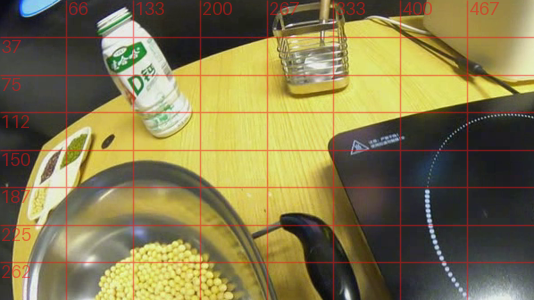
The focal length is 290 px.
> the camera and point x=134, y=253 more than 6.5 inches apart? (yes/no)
Yes.
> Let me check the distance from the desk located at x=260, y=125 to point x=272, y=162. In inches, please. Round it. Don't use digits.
Three inches.
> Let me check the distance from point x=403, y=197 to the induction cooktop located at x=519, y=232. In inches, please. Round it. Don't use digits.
Three inches.
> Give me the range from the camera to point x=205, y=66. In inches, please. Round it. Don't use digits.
Twenty inches.
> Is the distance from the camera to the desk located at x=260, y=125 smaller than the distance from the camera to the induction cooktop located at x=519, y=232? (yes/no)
No.
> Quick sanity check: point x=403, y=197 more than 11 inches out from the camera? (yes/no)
No.
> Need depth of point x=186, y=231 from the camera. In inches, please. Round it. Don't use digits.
Nine inches.
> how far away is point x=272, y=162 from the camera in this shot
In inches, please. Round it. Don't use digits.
Eleven inches.
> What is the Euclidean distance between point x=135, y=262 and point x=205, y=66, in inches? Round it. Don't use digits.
Fifteen inches.
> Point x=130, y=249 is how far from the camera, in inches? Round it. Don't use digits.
Nine inches.
